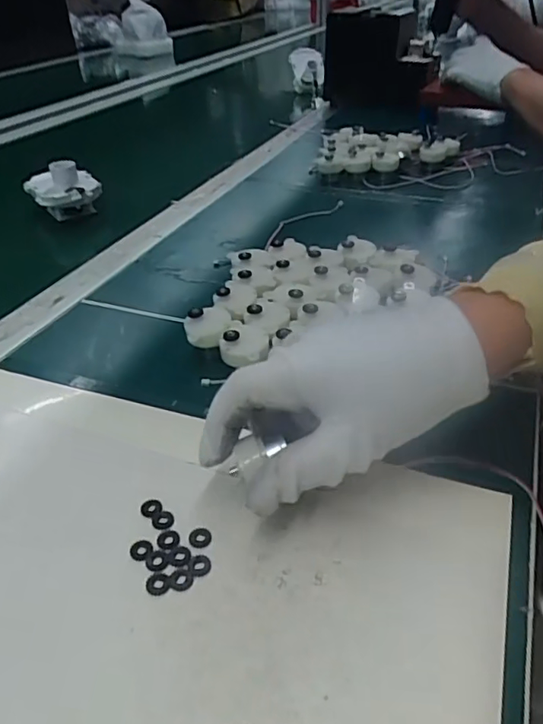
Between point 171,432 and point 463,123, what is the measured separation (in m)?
0.764

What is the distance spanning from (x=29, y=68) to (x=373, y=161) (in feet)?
3.815

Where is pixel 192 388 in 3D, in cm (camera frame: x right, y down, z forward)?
(-5.0, 1.7, 35.9)

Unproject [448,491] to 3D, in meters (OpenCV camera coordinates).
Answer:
(0.092, 0.067, 0.293)

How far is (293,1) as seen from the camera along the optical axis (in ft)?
6.520

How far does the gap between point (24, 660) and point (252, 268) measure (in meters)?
0.299

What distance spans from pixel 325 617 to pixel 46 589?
0.409 ft

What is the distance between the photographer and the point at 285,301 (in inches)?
15.76

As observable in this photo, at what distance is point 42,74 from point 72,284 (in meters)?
1.233

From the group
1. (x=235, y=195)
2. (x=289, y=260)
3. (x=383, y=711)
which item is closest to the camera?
(x=383, y=711)

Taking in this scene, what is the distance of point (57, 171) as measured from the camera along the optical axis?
0.583 m

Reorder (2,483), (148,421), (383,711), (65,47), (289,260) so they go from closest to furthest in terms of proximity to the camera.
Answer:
(383,711) < (2,483) < (148,421) < (289,260) < (65,47)

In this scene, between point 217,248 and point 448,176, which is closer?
point 217,248

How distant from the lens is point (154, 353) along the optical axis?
0.400 meters

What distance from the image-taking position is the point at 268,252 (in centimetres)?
46.4

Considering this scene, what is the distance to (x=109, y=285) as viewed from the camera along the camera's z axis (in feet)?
1.558

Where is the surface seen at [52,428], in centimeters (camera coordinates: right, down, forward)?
(-12.9, 3.9, 33.5)

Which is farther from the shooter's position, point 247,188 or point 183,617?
point 247,188

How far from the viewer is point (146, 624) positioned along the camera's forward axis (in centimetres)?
23.7

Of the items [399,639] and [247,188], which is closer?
[399,639]

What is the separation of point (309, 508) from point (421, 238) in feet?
1.119

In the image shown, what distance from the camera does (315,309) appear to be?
0.379m

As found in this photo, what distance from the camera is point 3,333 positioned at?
420 mm
